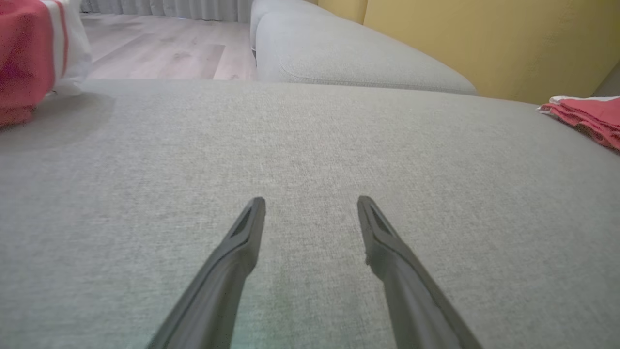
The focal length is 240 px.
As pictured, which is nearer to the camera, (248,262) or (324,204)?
(248,262)

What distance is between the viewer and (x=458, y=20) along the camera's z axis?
738 mm

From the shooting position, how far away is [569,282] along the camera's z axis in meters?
0.129

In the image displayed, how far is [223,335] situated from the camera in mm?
64

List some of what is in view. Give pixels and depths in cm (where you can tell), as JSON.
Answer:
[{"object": "yellow wall", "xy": [484, 39], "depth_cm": 65.1}, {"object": "red garment", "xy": [588, 118]}, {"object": "grey cushion", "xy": [338, 54], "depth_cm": 57.5}]

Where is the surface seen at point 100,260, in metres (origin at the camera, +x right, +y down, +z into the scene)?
(-0.098, 0.035, 0.107)

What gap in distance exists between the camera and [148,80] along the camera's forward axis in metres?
0.275

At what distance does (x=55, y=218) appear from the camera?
119 mm

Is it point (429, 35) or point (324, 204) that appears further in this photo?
point (429, 35)

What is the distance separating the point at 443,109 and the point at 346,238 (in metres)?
0.248

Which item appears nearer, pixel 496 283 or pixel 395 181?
pixel 496 283

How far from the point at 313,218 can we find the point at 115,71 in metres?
1.711

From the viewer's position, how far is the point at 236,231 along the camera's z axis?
88 mm

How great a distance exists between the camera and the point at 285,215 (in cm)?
13.7

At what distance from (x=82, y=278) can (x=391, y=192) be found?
17.2cm

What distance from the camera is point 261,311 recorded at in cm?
10.1

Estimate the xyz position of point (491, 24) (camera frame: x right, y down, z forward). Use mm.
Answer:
(504, -446, 629)

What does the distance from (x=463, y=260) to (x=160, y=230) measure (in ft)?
0.539
